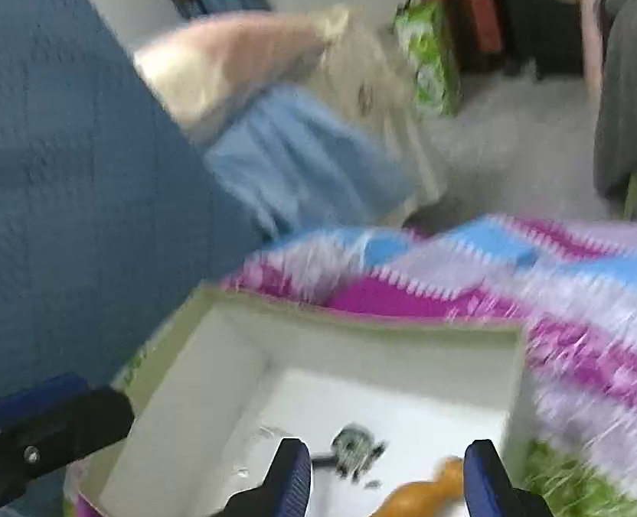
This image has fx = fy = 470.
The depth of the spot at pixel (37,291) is 30.8cm.
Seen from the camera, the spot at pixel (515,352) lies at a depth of 22.0cm.
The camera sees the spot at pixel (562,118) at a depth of 120.9cm.
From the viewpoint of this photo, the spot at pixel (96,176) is 34.7cm away.
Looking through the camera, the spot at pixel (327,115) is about 58.6cm away.
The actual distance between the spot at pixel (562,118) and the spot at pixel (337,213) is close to 97.5cm.
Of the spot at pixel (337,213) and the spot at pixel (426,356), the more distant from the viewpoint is the spot at pixel (337,213).
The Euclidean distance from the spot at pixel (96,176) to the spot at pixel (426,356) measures 28.5cm.
